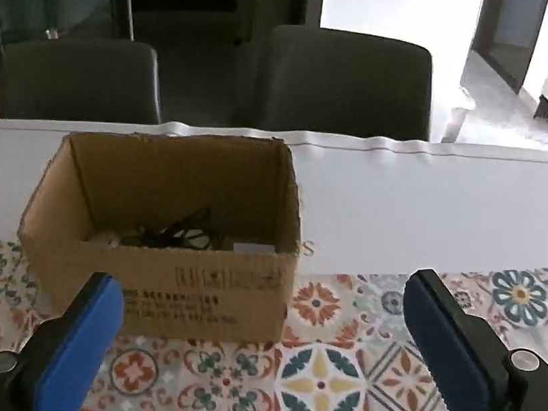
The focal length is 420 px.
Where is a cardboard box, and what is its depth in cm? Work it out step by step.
Position in the image: (107, 183)
Edge pixels: (155, 335), (164, 136)
Size in the image = √((164 − 155)² + (335 − 136)²) = 199 px
Physical size ≈ 20.2 cm
Distance from the camera = focal length × physical size ÷ size in the image = 420 × 20.2 ÷ 199 = 42.6 cm
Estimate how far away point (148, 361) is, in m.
0.371
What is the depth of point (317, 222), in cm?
54.1
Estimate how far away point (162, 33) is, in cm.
294.0
